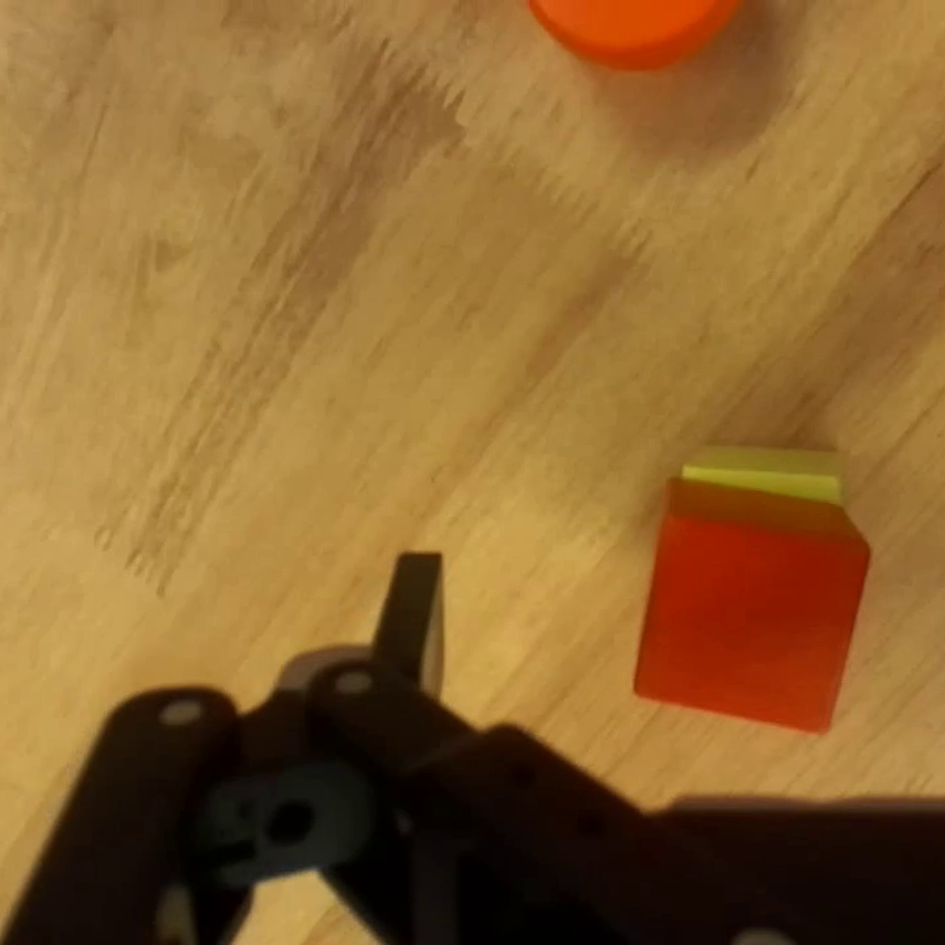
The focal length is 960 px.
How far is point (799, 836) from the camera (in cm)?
9.2
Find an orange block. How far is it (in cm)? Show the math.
Pixel: (761, 559)
Edges: (735, 714), (773, 495)
Span in the image = √((773 - 735)² + (714 - 495)²) = 222 px
Real span ≈ 3.8 cm
Distance = focal length · real span / span in the image = 960 · 3.8 / 222 = 16.4 cm
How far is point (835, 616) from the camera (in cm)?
15.4
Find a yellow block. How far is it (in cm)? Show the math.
Pixel: (797, 474)
Edges: (694, 456), (838, 479)
Span in the image = √((838 - 694)² + (479 - 456)²) = 146 px
Real span ≈ 2.9 cm
Distance = focal length · real span / span in the image = 960 · 2.9 / 146 = 19.1 cm
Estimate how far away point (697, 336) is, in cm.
20.1
